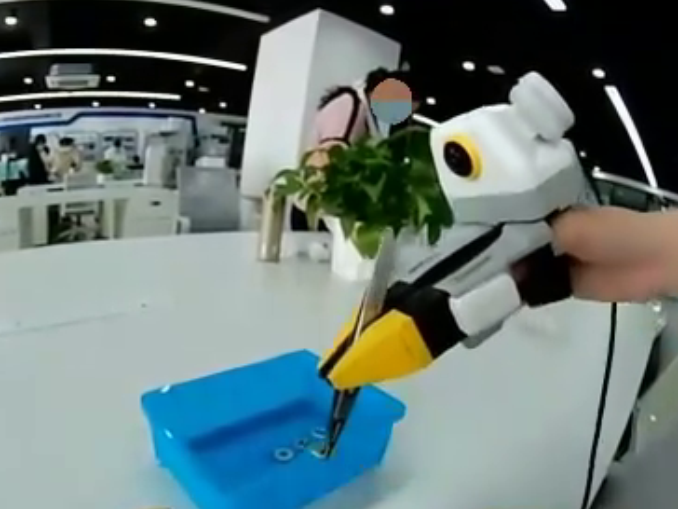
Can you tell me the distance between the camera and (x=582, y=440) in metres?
0.343

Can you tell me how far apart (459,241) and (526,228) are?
50 millimetres

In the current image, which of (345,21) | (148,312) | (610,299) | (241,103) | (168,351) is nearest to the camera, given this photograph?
(610,299)

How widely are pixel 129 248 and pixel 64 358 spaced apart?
0.600m

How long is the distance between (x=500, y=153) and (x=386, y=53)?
3.475 metres

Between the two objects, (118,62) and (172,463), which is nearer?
(172,463)

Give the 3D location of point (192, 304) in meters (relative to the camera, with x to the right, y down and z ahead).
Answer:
(-0.231, 0.075, 0.589)

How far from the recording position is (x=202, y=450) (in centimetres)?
26.8

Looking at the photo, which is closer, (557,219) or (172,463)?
(557,219)

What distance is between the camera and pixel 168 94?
4738 millimetres

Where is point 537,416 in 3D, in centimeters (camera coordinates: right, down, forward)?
(23.5, 17.9, 38.8)

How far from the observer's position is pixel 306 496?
22.4 centimetres

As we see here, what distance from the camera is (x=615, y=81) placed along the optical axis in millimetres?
2792

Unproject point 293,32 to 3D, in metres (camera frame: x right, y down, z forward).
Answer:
(-0.367, -1.936, 2.999)

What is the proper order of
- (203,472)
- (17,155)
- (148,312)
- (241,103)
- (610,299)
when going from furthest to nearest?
(241,103)
(17,155)
(148,312)
(610,299)
(203,472)

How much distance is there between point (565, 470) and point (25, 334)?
664 millimetres

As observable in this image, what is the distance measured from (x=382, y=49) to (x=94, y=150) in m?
3.695

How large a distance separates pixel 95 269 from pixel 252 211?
2206mm

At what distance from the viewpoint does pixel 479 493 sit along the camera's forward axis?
262 mm

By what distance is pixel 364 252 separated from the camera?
769 mm

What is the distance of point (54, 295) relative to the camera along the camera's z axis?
547mm

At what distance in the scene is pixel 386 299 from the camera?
8.44 inches

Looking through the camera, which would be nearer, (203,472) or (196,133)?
(203,472)
